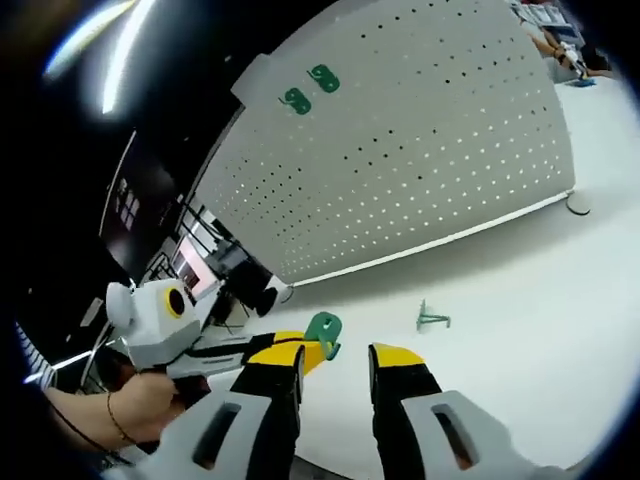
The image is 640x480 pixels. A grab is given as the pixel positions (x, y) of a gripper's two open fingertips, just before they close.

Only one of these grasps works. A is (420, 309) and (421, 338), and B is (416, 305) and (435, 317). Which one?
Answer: B

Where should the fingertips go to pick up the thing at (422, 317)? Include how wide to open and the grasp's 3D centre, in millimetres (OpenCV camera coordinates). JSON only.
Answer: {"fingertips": [[412, 301], [441, 323]], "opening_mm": 64, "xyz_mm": [125, 89, 256]}

